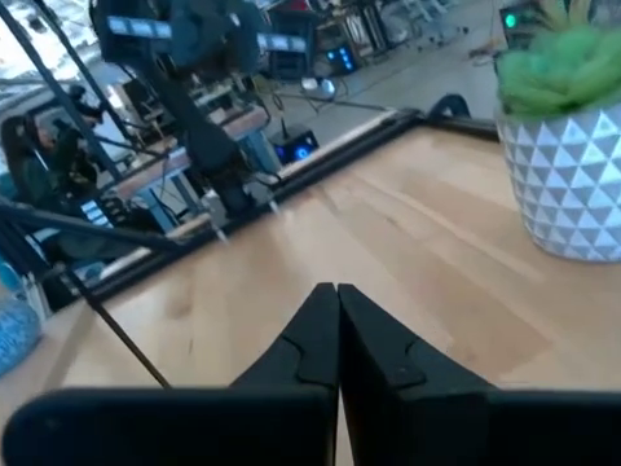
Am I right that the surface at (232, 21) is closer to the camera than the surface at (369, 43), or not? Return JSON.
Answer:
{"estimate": true}
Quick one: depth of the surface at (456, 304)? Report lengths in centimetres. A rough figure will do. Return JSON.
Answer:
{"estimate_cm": 36}
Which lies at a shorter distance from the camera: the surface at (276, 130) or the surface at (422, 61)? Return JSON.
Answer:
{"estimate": "surface at (276, 130)"}
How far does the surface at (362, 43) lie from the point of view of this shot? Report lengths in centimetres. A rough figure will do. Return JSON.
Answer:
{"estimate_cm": 448}
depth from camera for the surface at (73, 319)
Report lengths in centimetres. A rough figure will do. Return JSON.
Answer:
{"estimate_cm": 32}
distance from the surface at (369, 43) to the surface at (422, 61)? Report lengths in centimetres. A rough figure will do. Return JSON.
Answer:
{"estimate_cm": 62}
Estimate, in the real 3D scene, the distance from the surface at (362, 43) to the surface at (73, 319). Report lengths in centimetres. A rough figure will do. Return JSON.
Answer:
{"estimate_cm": 471}
